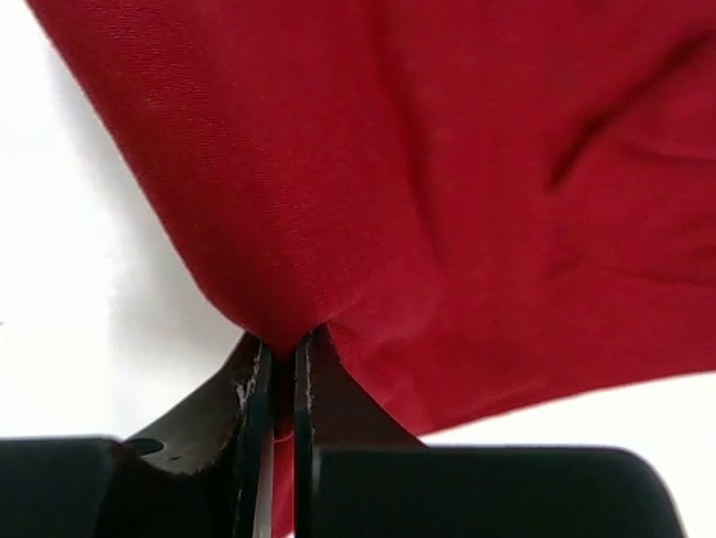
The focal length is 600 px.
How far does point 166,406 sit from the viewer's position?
0.845 feet

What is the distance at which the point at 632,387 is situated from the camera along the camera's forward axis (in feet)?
1.04

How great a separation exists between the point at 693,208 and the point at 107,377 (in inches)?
10.50

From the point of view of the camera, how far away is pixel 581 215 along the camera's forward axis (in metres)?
0.26

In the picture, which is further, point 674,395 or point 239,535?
point 674,395

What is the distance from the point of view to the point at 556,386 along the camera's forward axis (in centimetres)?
29.7

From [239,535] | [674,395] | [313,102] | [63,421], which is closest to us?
[239,535]

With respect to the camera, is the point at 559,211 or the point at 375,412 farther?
the point at 559,211

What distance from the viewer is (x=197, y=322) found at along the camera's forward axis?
24.8 centimetres

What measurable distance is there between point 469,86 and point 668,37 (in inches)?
3.39

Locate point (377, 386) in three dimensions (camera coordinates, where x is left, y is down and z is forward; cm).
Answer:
(-0.8, 5.0, 26.1)

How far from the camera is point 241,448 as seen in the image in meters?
0.07

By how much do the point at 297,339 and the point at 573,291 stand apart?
0.633 feet

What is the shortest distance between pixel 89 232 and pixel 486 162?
0.16 m

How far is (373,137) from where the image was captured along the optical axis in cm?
22.6

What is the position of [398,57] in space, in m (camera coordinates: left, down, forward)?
(-0.015, -0.078, 0.220)

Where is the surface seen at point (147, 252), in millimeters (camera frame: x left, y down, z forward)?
(84, -7, 233)

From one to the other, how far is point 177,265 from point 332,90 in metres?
0.09

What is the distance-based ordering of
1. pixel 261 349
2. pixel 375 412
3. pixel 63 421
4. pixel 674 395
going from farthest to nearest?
pixel 674 395
pixel 63 421
pixel 261 349
pixel 375 412

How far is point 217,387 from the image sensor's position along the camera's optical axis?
0.10 m

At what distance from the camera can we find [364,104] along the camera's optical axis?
0.22 metres

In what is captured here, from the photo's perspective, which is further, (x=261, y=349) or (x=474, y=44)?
(x=474, y=44)

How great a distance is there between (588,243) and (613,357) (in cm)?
6.4
